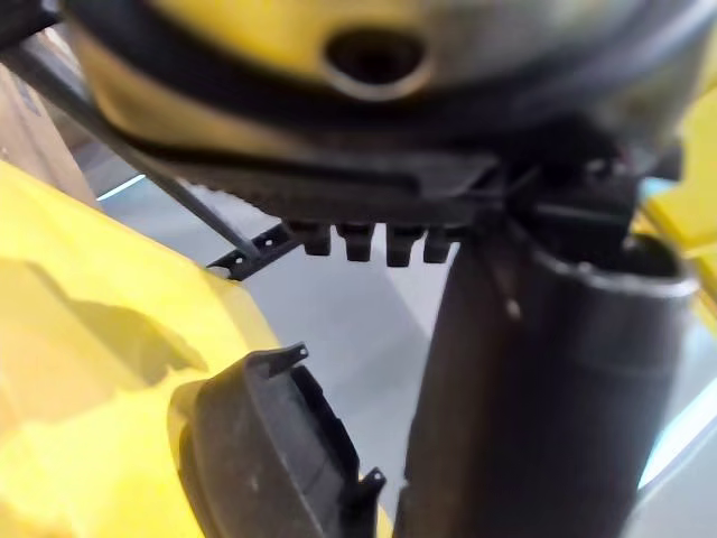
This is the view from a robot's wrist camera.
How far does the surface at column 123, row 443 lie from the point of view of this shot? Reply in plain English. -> About 14 centimeters.
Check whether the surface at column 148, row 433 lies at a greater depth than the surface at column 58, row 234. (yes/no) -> No
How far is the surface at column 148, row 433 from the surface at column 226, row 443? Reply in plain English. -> Close to 4 centimeters.
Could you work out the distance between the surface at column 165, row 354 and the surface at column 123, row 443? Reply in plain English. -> I'd say 8 centimeters.
